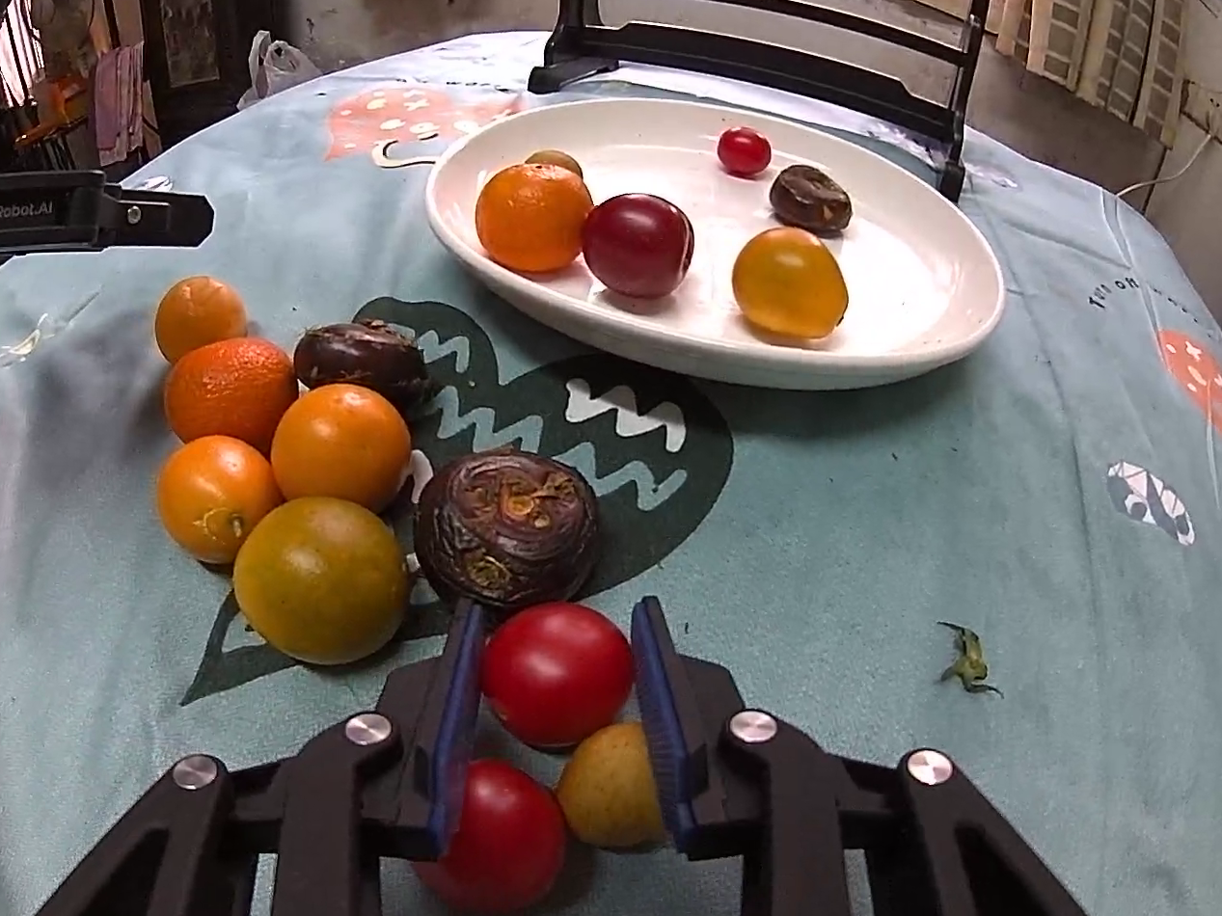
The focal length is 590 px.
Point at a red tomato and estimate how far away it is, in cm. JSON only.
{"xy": [556, 674], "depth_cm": 10.7}
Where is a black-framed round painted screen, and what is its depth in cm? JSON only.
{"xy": [763, 44], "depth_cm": 38.2}
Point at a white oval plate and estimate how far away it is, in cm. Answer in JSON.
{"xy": [907, 289], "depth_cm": 22.2}
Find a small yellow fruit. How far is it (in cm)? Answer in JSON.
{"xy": [609, 786], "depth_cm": 9.7}
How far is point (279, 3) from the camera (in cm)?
108.5
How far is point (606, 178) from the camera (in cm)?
28.7
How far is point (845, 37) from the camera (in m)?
0.74
